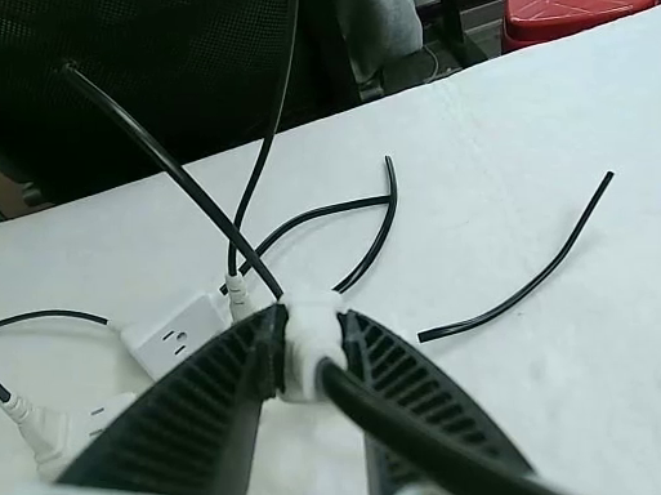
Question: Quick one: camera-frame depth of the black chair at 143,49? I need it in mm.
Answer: 518

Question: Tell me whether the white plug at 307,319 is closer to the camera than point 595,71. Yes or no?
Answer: Yes

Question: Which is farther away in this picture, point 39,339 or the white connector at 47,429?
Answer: point 39,339

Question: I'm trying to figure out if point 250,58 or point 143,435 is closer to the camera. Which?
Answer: point 143,435

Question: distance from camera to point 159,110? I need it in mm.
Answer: 564

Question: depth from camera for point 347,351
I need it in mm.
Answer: 117

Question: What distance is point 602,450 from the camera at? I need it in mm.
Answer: 221

